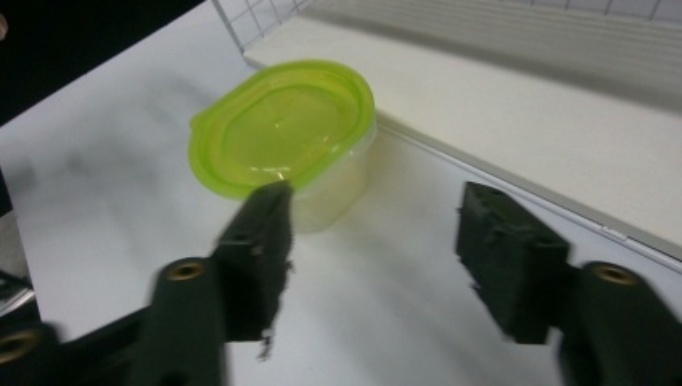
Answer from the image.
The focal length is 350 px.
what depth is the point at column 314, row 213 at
About 21.2 cm from the camera.

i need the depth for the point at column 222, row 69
Estimated at 36.9 cm.

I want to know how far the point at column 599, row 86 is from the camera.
The point at column 599, row 86 sits about 20.7 cm away.

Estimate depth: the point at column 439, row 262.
The camera is 18.3 cm from the point at column 439, row 262.

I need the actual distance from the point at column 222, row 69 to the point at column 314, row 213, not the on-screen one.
Around 23.8 cm, point to point.

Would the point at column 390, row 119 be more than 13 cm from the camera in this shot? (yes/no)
Yes

